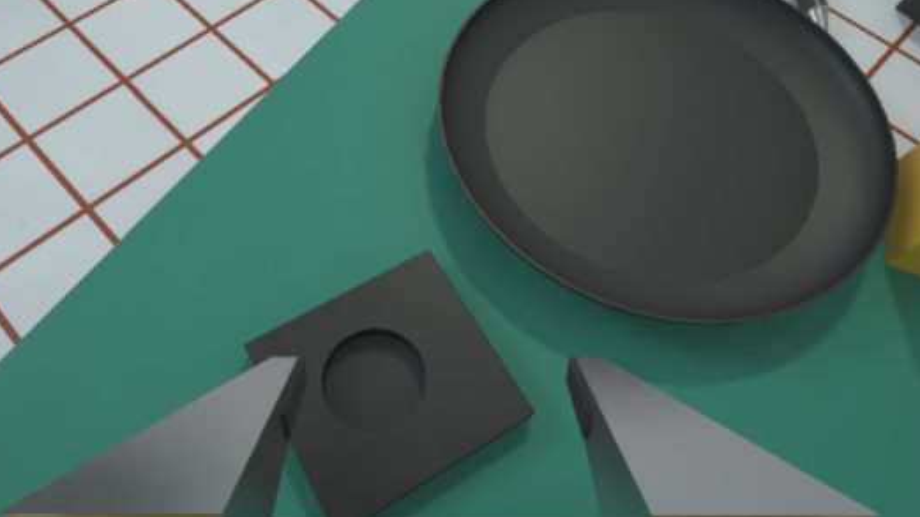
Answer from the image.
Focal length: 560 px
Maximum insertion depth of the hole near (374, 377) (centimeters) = 0.6 cm
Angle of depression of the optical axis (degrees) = 64 deg
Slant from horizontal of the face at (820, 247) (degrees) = 24 deg
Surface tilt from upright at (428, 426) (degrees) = 90 deg
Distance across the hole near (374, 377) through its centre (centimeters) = 3.1 cm
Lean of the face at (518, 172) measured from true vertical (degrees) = 90 deg
